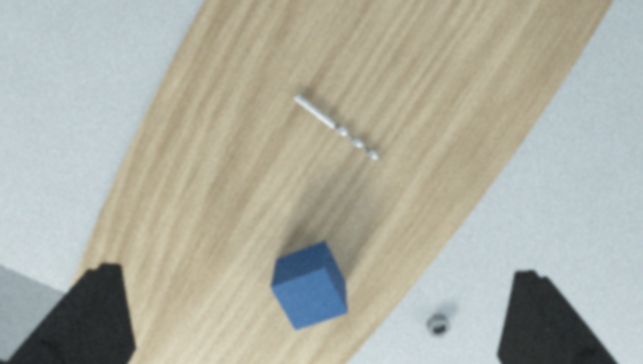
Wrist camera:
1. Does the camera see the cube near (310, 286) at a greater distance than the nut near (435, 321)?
No
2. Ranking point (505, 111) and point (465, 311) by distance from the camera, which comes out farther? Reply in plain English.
Point (465, 311), by depth.
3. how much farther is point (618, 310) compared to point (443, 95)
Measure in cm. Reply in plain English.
Around 6.0 cm deeper.
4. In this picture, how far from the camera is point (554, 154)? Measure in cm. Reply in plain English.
Roughly 30.6 cm from the viewpoint.
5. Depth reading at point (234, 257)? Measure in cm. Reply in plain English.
33.3 cm.
